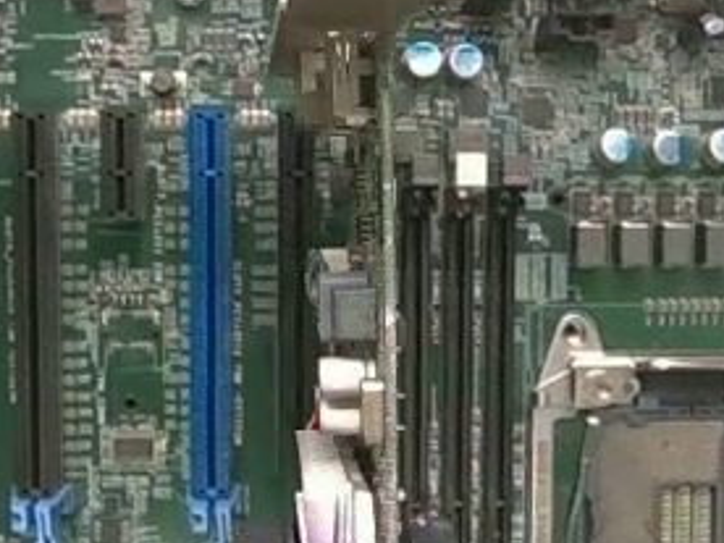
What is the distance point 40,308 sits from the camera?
23.5 cm

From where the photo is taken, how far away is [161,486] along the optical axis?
24.9 cm

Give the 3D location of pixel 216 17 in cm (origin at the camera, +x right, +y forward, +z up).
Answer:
(-3.5, 24.3, 6.1)

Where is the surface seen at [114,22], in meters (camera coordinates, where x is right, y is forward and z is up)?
(-0.059, 0.240, 0.059)

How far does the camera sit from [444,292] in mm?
248

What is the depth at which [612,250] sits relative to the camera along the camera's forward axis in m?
0.25

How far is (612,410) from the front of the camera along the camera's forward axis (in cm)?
25.5

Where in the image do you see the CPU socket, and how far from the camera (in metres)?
[685,497], 0.260 metres

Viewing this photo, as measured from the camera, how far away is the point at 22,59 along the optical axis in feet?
0.78

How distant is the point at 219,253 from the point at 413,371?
0.178 ft

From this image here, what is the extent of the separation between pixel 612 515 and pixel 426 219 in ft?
0.28

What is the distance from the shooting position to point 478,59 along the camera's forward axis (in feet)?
0.79

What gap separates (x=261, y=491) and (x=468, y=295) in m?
0.07

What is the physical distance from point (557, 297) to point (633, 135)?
0.143ft

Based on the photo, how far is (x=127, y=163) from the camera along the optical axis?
23.4 centimetres
